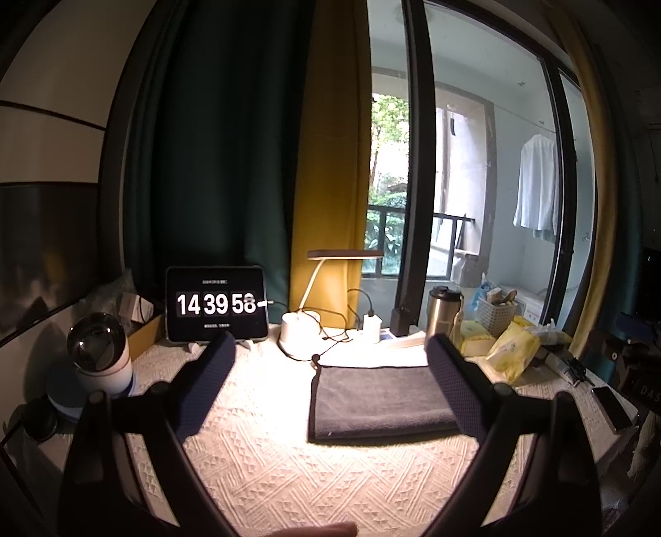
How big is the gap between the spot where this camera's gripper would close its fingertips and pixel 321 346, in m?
0.482

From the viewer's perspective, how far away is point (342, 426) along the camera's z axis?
0.323m

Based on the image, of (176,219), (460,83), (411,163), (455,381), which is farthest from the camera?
(460,83)

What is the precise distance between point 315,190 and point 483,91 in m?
2.519

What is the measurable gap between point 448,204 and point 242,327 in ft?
8.864

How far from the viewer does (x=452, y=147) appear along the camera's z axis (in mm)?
2384

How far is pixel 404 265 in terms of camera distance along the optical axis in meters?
0.791

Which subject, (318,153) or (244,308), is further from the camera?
(244,308)

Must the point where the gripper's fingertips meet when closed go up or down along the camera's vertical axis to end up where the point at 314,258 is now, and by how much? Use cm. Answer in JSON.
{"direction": "up", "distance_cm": 5.0}

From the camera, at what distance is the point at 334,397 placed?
40.7 cm

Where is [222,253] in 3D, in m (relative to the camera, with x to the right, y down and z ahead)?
(-0.271, -0.037, 0.608)

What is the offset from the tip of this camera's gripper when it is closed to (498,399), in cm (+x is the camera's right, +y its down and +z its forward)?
(5.8, 1.0, -6.8)

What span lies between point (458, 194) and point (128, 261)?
2.850 meters

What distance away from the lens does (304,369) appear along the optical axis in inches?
19.60

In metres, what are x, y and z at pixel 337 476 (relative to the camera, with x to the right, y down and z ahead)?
(0.012, 0.275, 0.250)

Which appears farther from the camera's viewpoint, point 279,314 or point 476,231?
point 476,231

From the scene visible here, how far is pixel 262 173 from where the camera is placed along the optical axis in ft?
1.775

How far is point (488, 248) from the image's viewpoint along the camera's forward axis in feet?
7.079

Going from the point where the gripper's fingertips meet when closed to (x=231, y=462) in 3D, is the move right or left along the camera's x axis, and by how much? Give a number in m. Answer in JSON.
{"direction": "left", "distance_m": 0.129}

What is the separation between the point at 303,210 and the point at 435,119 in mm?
529

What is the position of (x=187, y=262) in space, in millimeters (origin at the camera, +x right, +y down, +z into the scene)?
(-370, -14, 595)

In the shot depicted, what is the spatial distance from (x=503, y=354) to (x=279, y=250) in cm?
57.9

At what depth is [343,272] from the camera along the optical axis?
0.597m

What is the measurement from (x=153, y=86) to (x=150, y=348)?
0.679 metres

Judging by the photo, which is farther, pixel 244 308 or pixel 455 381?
pixel 244 308

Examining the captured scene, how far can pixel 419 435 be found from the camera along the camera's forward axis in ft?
1.042

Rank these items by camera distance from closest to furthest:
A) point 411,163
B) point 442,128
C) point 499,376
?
1. point 499,376
2. point 411,163
3. point 442,128
